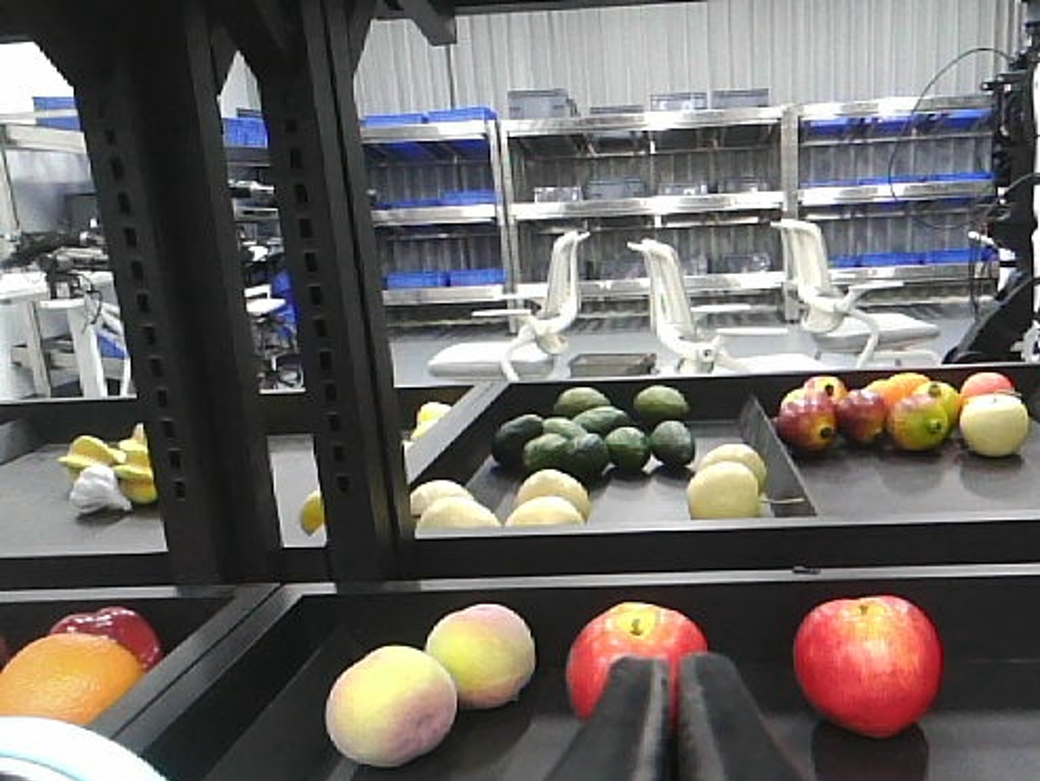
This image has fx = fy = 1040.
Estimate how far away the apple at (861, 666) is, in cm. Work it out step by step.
Real size ≈ 9.7 cm
Opposite edges: (794, 666), (942, 666)
Size in the image = 942 − 794 = 148 px
Distance = focal length × real size / size in the image = 1040 × 9.7 / 148 = 68.2 cm
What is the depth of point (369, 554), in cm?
84.6
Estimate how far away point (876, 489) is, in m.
1.237
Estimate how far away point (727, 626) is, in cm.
80.7
